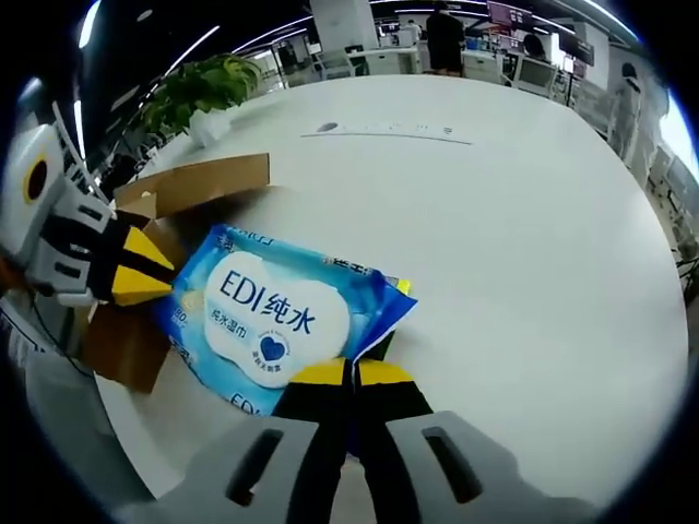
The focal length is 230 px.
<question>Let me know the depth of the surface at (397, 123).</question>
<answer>33.3 centimetres</answer>
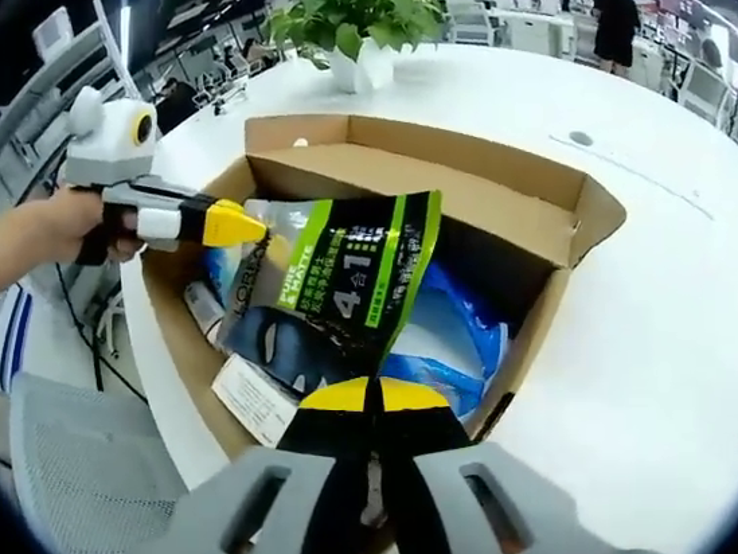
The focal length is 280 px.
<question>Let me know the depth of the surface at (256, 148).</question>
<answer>26.1 centimetres</answer>
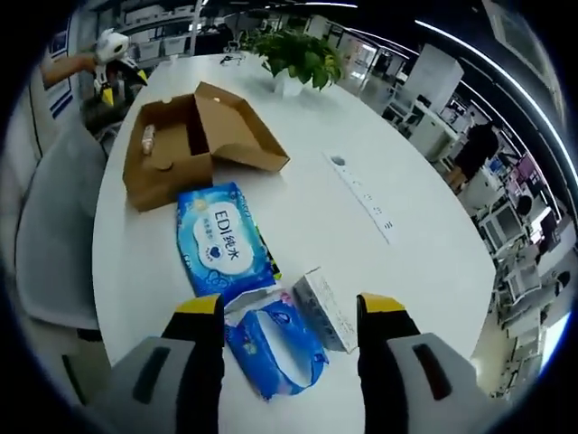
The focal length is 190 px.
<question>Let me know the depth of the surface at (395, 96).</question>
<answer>240.6 centimetres</answer>
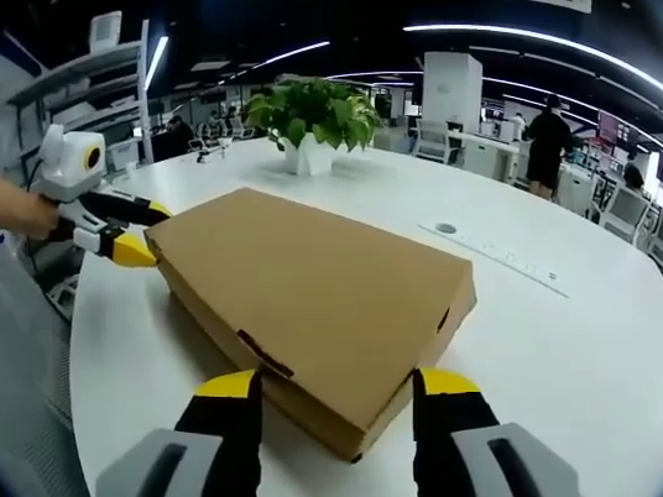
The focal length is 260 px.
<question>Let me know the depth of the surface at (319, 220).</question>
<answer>22.4 centimetres</answer>
